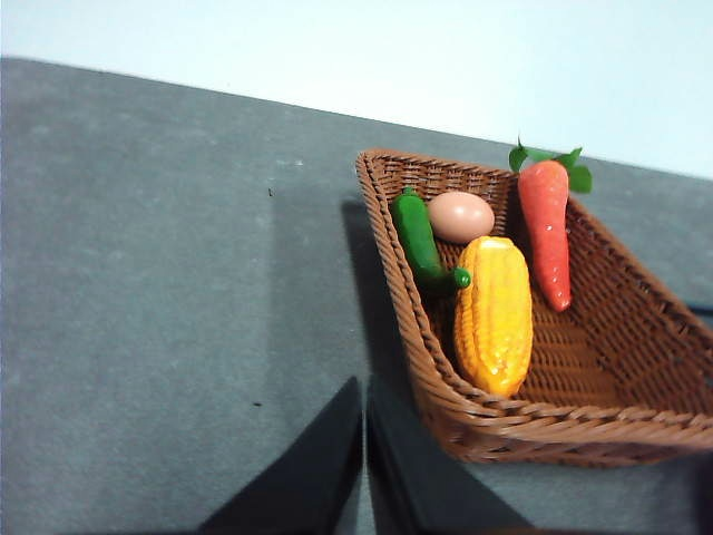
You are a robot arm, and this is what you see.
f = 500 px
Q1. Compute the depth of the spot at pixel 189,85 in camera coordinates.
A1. The camera is 69 cm from the spot at pixel 189,85.

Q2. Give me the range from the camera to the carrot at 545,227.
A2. 41 cm, roughly.

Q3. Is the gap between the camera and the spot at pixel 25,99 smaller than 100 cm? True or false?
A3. True

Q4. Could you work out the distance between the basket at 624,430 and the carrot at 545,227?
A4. Somewhere around 22 cm.

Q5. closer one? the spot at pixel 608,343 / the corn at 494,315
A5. The corn at 494,315 is nearer.

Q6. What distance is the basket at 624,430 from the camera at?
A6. The depth is 22 cm.

